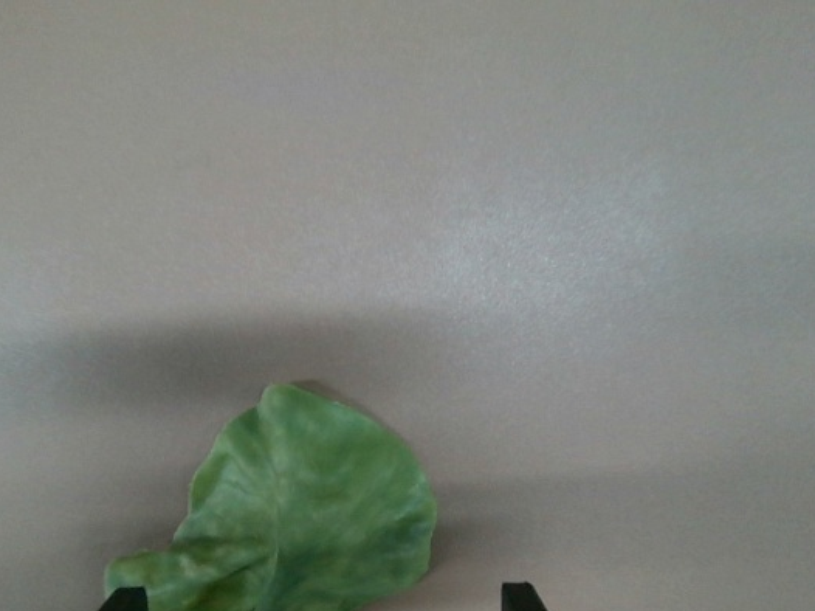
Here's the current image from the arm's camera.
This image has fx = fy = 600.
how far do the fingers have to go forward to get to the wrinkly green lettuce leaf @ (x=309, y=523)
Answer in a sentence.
Projected onto the approach axis, the distance from the fingertips to the wrinkly green lettuce leaf @ (x=309, y=523) comes to 0.046 metres.

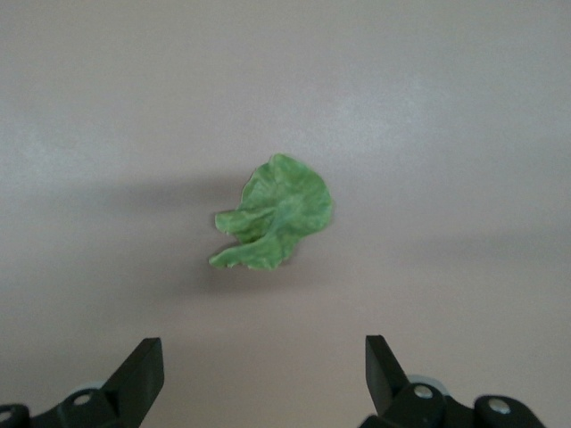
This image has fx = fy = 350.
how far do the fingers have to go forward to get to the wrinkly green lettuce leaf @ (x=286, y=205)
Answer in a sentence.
Projected onto the approach axis, the distance from the fingertips to the wrinkly green lettuce leaf @ (x=286, y=205) comes to 0.177 metres.

